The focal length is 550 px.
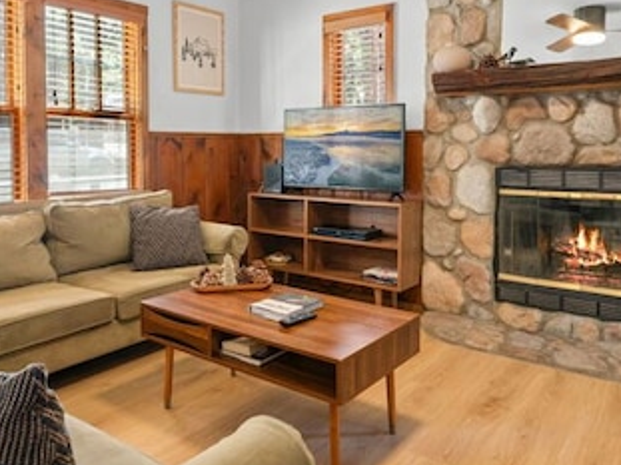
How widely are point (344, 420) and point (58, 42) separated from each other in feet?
9.45

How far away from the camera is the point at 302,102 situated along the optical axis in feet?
14.2

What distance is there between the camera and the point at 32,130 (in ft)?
11.1

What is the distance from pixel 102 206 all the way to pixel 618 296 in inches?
120

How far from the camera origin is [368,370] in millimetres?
2091

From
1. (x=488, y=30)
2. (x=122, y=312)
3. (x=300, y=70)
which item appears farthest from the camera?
(x=300, y=70)

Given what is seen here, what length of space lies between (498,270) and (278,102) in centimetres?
217

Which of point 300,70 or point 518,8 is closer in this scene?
point 518,8

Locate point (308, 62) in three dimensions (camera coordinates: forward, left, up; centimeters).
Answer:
(427, 2, 137)

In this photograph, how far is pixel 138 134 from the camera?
4020 mm

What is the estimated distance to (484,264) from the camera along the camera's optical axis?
362 cm

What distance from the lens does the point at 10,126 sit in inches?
131

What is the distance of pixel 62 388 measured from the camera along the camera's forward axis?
2779mm

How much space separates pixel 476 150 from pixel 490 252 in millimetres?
659

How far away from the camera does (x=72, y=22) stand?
11.5 feet

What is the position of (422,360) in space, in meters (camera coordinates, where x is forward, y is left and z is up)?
(3.17, -0.61, -0.68)

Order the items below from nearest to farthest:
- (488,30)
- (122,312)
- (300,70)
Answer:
(122,312), (488,30), (300,70)

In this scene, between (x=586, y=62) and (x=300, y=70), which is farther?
(x=300, y=70)

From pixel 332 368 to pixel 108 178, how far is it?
2.47 m

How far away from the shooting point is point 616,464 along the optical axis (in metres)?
2.22

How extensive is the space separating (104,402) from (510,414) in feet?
6.00

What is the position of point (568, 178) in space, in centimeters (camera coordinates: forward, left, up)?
(326, -152, 33)
